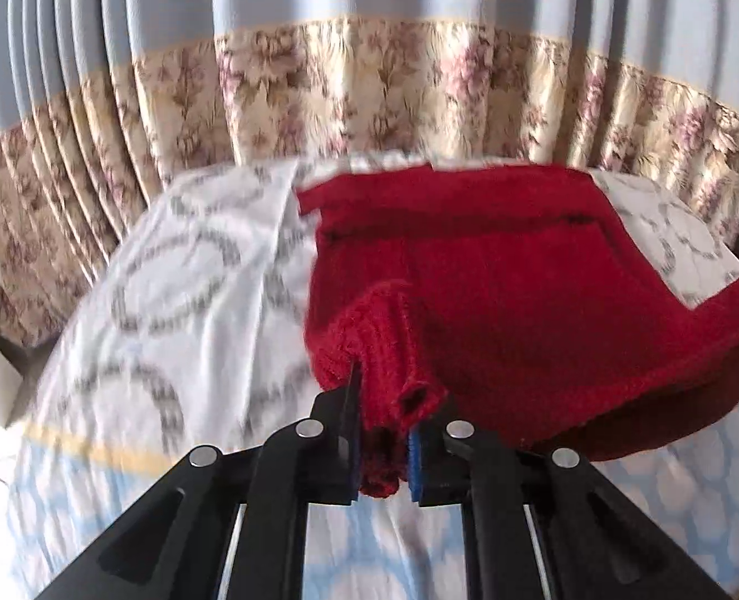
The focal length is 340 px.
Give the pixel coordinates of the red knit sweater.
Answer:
(493, 312)

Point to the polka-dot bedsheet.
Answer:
(120, 507)

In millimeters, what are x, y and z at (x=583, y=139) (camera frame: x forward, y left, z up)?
(602, -482, 356)

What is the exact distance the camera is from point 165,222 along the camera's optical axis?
430 millimetres

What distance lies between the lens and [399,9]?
48.1 cm

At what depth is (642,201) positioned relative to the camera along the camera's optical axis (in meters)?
0.46

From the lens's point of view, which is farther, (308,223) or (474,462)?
(308,223)

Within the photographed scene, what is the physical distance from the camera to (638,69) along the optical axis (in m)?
0.45

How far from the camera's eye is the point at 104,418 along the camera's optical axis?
219mm

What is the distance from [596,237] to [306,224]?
350mm

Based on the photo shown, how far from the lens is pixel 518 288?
303mm

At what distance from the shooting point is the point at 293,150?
74.2 centimetres

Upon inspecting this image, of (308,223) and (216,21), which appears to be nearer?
(308,223)

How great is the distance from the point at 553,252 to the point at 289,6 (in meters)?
0.66

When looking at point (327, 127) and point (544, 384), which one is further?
point (327, 127)

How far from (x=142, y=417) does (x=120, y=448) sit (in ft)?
0.12

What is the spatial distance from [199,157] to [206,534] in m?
0.85

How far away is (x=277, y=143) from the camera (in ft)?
2.31

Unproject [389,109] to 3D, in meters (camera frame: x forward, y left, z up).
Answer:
(0.643, -0.040, 0.399)
